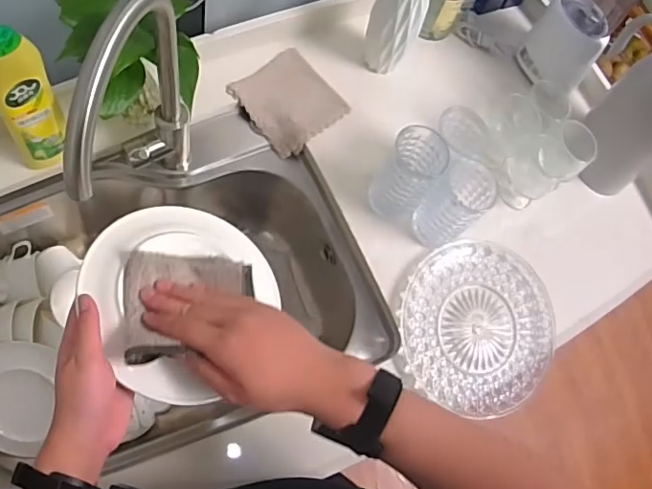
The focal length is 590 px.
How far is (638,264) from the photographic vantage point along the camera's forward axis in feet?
2.811

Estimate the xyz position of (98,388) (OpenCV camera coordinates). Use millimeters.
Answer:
(-184, 121, 450)

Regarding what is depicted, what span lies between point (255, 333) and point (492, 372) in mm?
419

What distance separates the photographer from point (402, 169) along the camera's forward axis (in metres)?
0.677

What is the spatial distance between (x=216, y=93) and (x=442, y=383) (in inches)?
19.34

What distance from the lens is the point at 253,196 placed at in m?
0.833

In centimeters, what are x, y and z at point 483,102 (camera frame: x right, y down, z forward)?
(25.4, -21.2, 87.5)

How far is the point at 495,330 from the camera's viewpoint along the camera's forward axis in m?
0.772

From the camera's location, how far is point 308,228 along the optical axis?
81.9 centimetres

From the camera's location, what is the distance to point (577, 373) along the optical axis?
1.644 meters

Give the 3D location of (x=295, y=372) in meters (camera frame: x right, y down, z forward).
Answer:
(-0.021, 0.096, 0.442)

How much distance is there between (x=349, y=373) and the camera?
45.4cm

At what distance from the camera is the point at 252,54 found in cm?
82.0

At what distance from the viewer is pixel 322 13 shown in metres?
0.853
